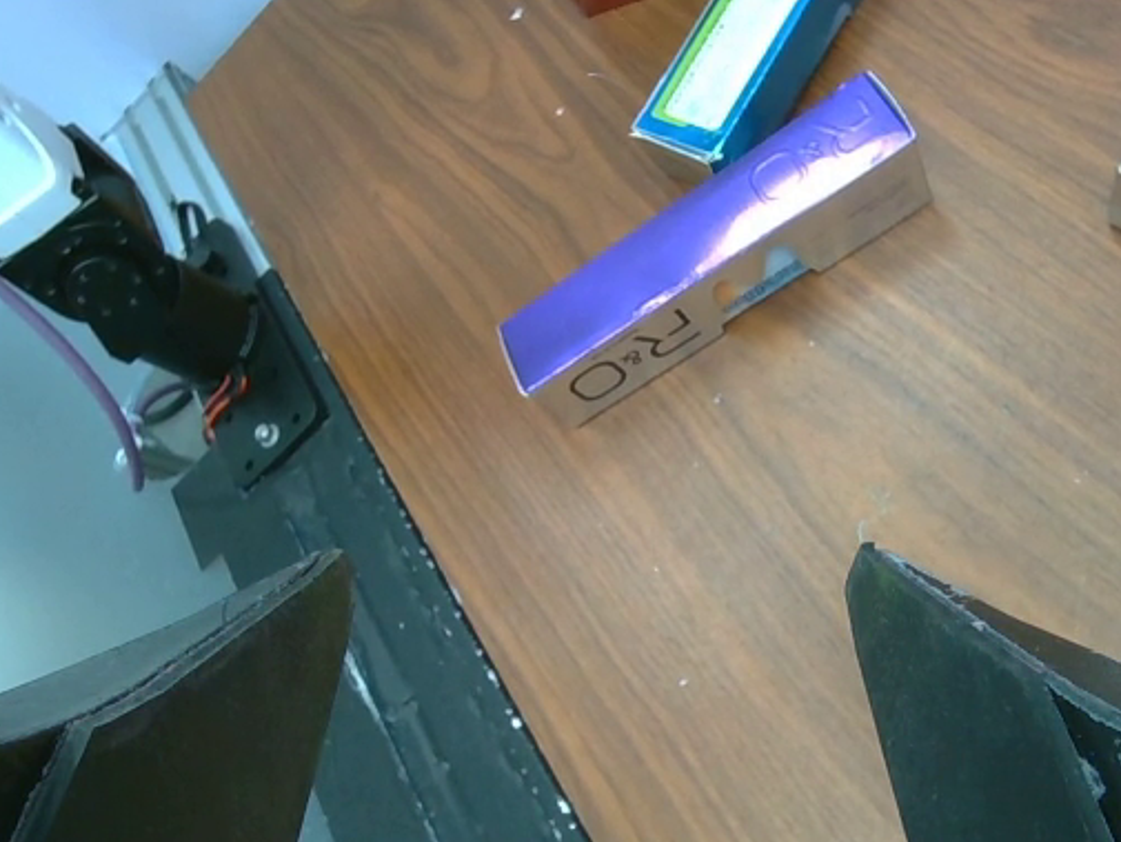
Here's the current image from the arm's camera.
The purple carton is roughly 2.1 inches across.
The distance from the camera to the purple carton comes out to 13.2 inches.
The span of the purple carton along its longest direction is 7.3 inches.
